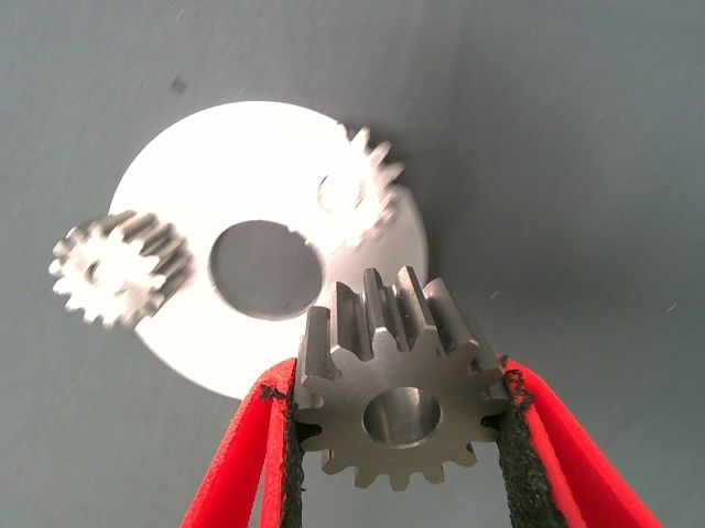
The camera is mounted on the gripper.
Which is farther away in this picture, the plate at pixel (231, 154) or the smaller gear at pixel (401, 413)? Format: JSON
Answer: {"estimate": "plate"}
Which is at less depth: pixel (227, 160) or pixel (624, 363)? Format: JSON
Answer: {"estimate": "pixel (227, 160)"}
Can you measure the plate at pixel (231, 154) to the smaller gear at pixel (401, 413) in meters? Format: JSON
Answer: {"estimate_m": 0.120}
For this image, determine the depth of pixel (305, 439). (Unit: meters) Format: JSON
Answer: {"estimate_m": 0.081}
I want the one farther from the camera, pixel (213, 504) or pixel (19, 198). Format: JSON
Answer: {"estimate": "pixel (19, 198)"}
